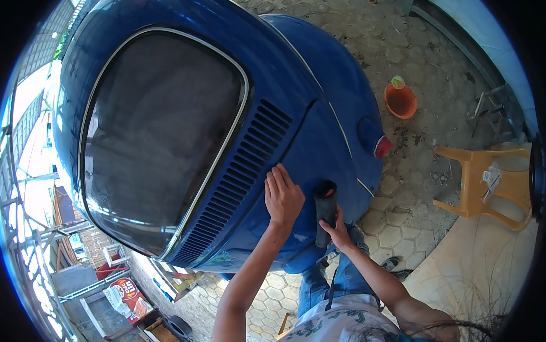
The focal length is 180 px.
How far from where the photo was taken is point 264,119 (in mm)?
371

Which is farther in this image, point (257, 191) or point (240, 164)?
point (257, 191)

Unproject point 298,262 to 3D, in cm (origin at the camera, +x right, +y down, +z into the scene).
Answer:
(10.6, 37.8, 66.6)

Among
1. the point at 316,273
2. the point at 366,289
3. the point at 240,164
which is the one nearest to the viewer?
the point at 240,164

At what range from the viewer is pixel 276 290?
147.6cm

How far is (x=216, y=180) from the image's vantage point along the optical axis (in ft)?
1.22

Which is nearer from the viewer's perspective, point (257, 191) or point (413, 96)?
point (257, 191)

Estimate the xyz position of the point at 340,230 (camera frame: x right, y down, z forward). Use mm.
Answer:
(200, 176, 482)

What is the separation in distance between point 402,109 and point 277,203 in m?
1.09

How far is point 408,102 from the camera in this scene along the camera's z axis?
865 mm

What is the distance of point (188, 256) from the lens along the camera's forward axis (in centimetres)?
47.9

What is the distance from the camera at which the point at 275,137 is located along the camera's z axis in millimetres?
397

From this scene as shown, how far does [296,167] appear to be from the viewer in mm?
450

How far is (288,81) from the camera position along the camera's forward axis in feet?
1.31

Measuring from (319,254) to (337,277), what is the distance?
0.442ft

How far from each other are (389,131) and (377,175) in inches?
17.33

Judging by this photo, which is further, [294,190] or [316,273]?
[316,273]

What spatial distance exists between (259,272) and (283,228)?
11.4cm

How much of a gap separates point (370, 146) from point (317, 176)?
0.31 meters

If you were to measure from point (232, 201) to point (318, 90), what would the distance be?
39.3 centimetres

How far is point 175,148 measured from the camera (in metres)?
0.39

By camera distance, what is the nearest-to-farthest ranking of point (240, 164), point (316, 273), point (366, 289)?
point (240, 164) → point (366, 289) → point (316, 273)

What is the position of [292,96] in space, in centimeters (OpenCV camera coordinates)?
(4.7, -18.1, 40.7)
